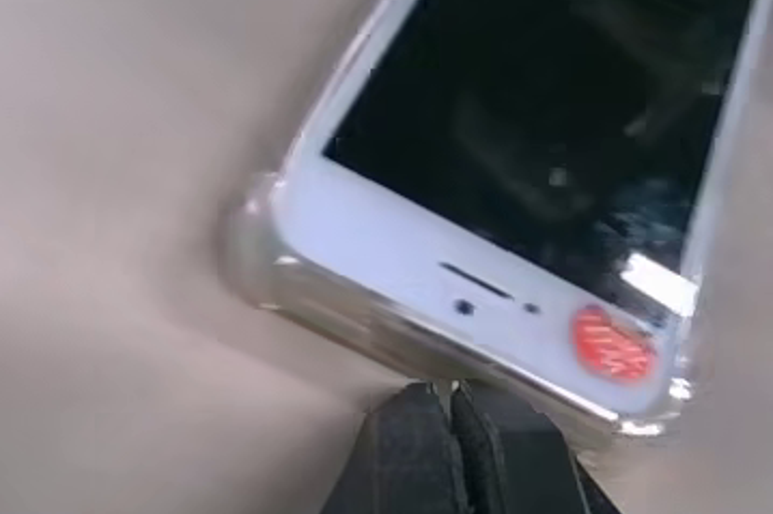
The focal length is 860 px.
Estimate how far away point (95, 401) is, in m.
0.095
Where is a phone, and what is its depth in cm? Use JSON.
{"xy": [492, 194], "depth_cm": 11.6}
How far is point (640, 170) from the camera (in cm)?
12.5
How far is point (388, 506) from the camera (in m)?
0.070
